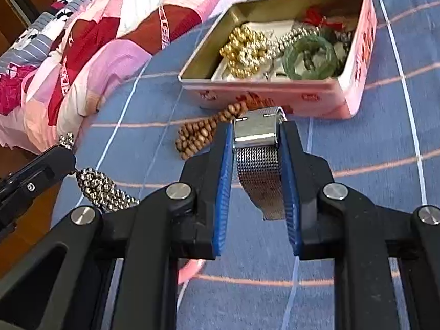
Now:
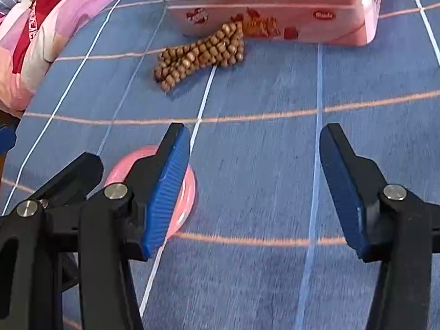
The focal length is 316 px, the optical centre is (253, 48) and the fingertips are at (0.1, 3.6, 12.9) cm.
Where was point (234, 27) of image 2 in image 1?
[238, 106]
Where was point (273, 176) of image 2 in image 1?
[268, 232]
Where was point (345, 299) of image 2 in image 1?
[315, 326]
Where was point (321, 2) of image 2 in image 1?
[307, 87]
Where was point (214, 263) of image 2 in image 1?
[222, 297]
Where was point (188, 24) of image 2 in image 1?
[202, 99]
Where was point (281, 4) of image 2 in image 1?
[275, 88]
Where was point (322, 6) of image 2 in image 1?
[308, 91]
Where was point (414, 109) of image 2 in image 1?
[384, 176]
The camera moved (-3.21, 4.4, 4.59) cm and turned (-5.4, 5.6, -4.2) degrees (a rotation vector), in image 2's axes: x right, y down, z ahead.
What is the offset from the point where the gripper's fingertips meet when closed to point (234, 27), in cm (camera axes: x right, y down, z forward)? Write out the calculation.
In image 1: (238, 106)
Lens distortion: small
Without the rotation = (238, 106) rotated by (5.4, -5.6, 4.2) degrees = (204, 74)
Parallax in y = 74 - 27 = 47 px
Pixels from centre = 74 - 48 = 26 px
Depth = (focal length * move down - pixels from centre * move ahead) / parallax = (316 * 4.4 - 26 * 4.59) / 47 = (1390.4 - 119.34) / 47 = 1271.06 / 47 = 27.0 cm
Right of the camera = (x - centre x) * depth / focal length = (234 - 253) * 27.0 / 316 = -1.6 cm
Down from the camera = (y - centre y) * depth / focal length = (27 - 48) * 27.0 / 316 = -1.8 cm
Offset = (right, down, depth) - fingertips = (-1.6, -1.8, 27.0) - (0.1, 3.6, 12.9) = (-1.7, -5.4, 14.1) cm
Between the fingers? no
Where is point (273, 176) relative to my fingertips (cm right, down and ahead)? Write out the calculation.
In image 1: (268, 232)
Lens distortion: large, but it mostly cancels out here
Without the rotation = (268, 232) rotated by (5.4, -5.6, 4.2) degrees = (225, 194)
Parallax in x = 225 - 273 = -48 px
Pixels from centre = 225 - 253 = -28 px
Depth = (focal length * move right - pixels from centre * move ahead) / parallax = (316 * (-3.21) - (-28) * 4.59) / (-48) = (-1014.36 - (-128.52)) / (-48) = -885.84 / (-48) = 18.5 cm
Right of the camera ≈ 1.3 cm
Down from the camera ≈ 7.9 cm
Offset = (right, down, depth) - fingertips = (1.3, 7.9, 18.5) - (0.1, 3.6, 12.9) = (1.2, 4.3, 5.6) cm
Between the fingers? no
